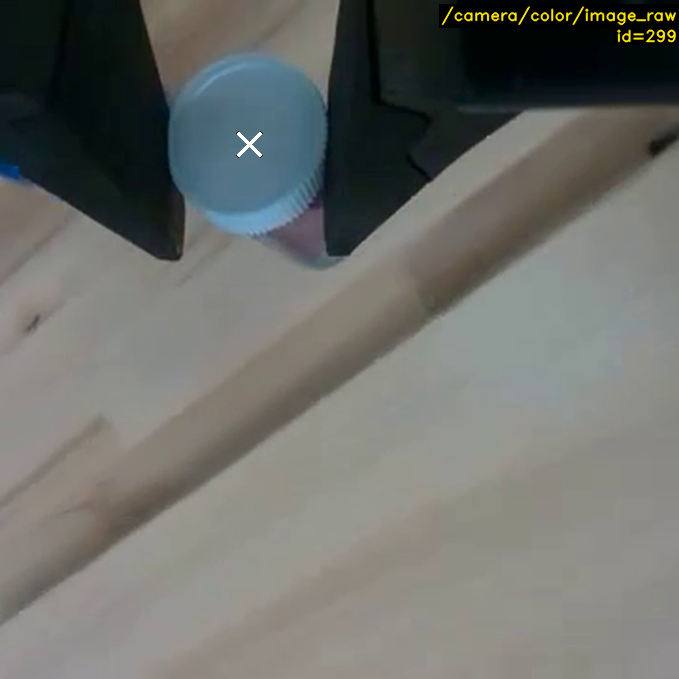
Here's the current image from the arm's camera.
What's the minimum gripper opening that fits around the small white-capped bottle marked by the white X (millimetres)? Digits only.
23
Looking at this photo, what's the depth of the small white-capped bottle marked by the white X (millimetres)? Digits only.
93
